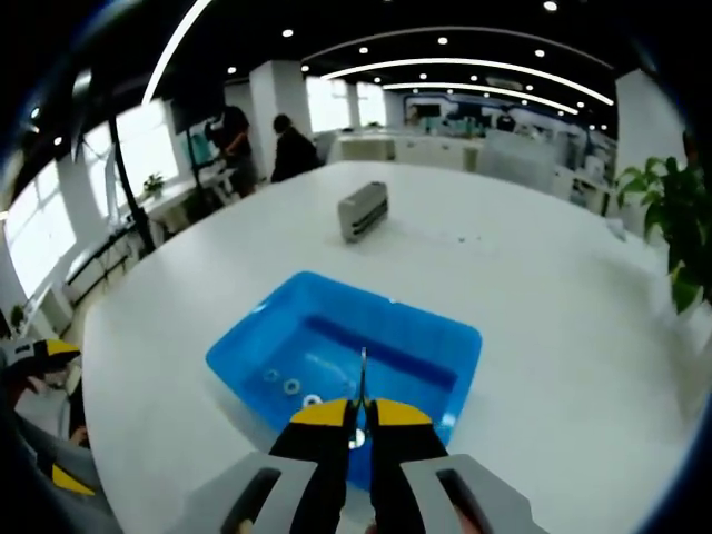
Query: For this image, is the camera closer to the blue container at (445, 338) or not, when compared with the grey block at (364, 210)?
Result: yes
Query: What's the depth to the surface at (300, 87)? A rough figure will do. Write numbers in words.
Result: two thousand seven hundred ninety-two millimetres
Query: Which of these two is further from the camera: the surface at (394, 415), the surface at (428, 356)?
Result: the surface at (428, 356)
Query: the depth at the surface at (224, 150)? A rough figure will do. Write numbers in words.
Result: one thousand seven hundred thirty-six millimetres
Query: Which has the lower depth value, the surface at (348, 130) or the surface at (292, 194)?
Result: the surface at (292, 194)
